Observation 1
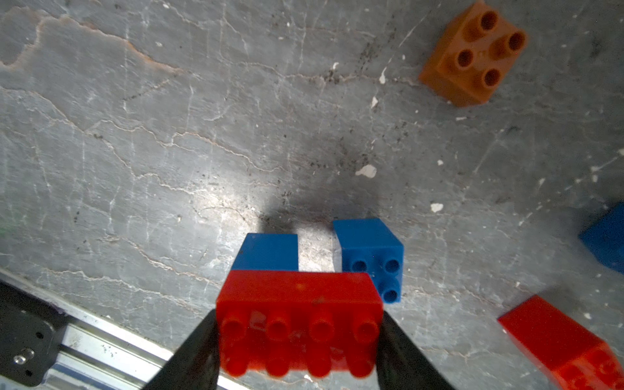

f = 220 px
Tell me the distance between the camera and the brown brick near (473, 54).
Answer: 10.3cm
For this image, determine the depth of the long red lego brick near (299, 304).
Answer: 8.0cm
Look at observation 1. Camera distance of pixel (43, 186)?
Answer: 14.8cm
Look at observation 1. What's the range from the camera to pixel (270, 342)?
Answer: 8.2cm
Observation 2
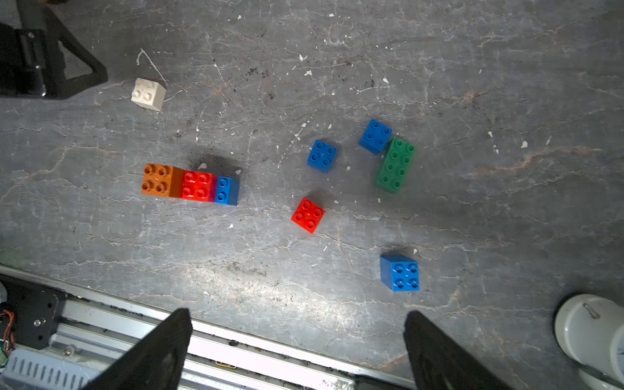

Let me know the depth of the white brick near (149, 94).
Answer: 30.1cm
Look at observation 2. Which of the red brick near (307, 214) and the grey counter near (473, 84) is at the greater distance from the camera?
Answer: the grey counter
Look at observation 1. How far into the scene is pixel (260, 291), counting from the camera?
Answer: 8.5cm
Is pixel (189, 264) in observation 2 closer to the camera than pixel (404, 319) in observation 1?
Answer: nope
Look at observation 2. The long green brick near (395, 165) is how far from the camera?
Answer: 28.7cm
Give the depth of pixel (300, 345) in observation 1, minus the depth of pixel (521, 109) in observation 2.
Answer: -22.4cm
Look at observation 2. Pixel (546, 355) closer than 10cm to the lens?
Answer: nope
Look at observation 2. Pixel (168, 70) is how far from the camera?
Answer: 32.6cm
